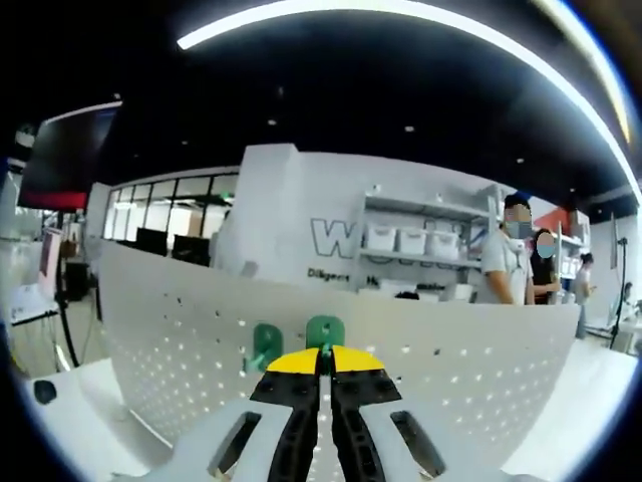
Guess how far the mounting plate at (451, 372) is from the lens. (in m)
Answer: ~0.126 meters
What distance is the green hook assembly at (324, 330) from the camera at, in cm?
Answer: ~13.0 centimeters
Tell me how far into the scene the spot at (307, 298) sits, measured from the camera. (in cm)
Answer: ~14.8 centimeters
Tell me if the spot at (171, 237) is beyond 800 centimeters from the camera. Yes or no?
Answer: No
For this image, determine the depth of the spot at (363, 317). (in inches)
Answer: ~5.6 inches
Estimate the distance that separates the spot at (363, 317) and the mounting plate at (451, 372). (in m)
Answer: ~0.091 meters
